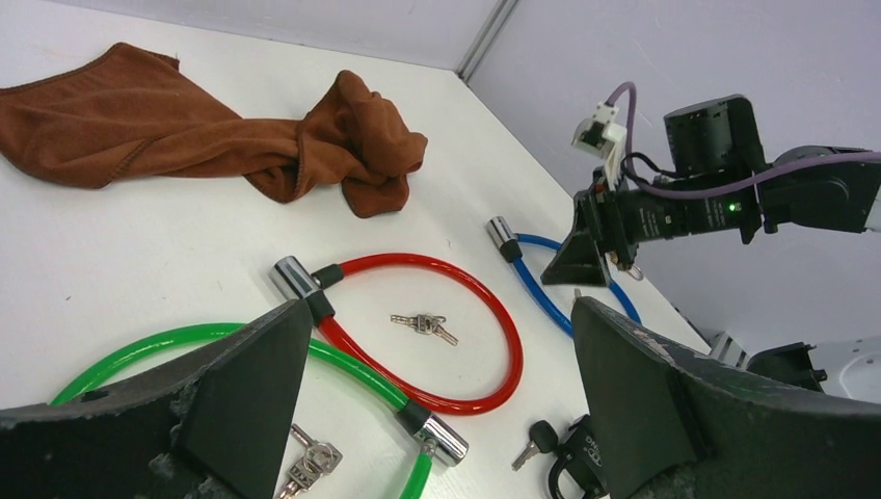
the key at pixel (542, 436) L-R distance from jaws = right: 9 cm
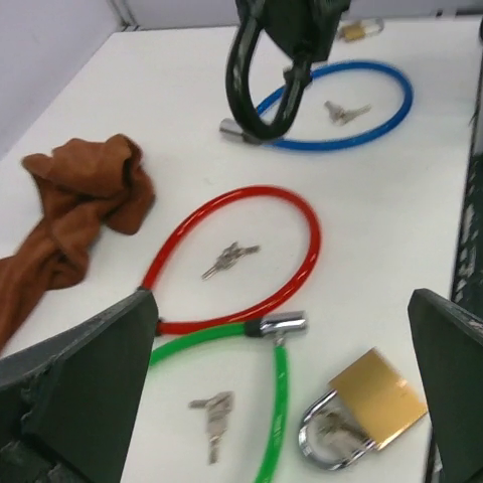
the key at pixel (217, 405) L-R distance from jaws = left: 6 cm
